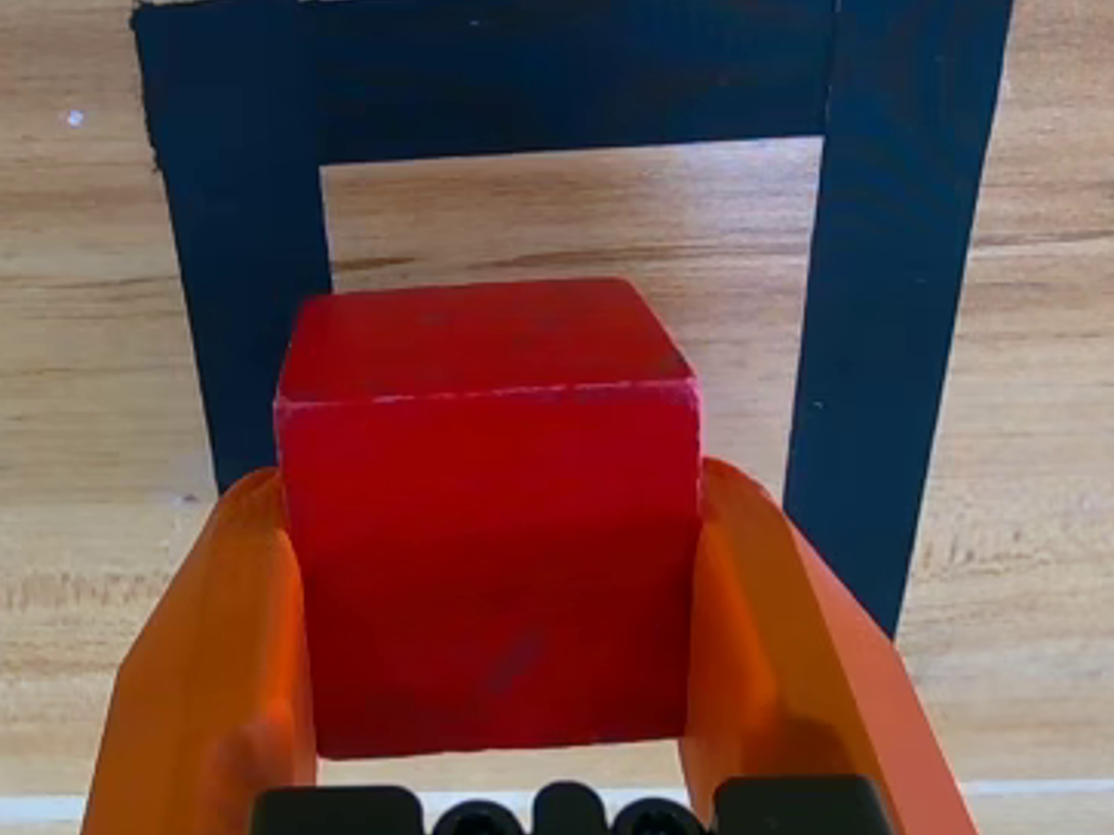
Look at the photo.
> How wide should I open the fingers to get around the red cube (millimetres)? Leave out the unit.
40
